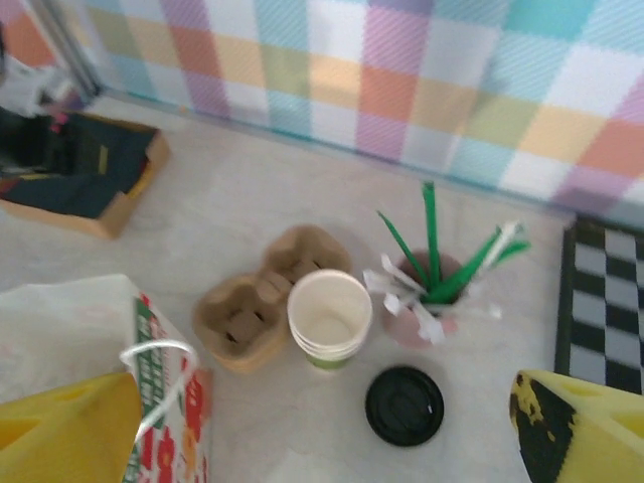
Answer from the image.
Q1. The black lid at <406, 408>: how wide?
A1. 9.0 cm

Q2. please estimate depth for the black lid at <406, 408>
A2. 47.3 cm

